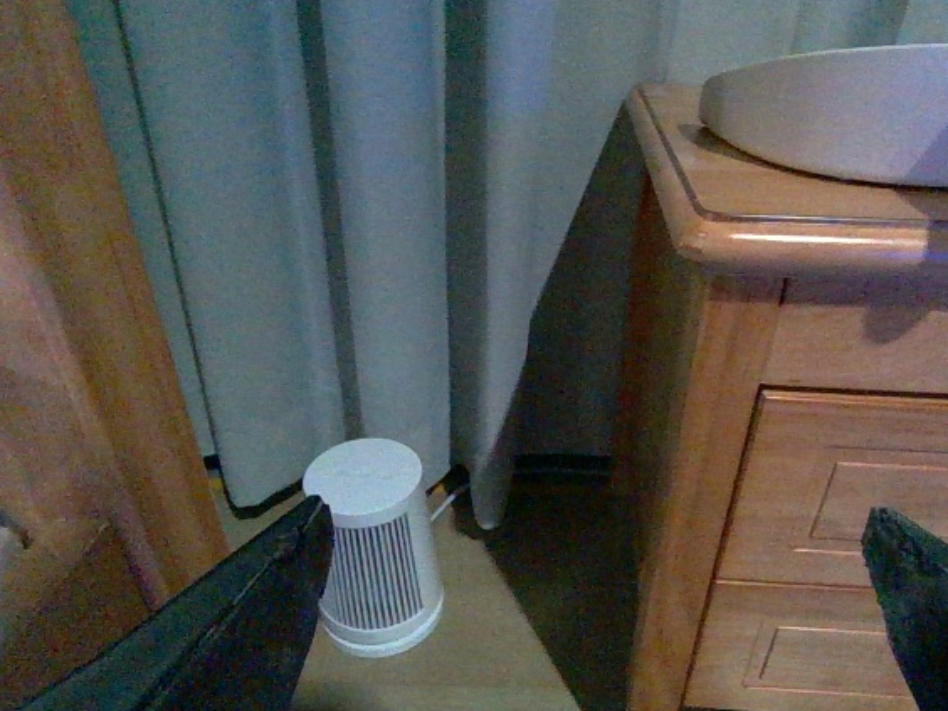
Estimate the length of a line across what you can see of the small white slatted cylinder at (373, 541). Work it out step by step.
Physical span ≈ 23.3 cm
Edges: (360, 438), (389, 655)
Span in the image = √((389 - 360)² + (655 - 438)²) = 219 px
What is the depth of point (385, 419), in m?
0.74
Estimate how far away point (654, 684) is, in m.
0.51
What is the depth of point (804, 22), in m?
0.59
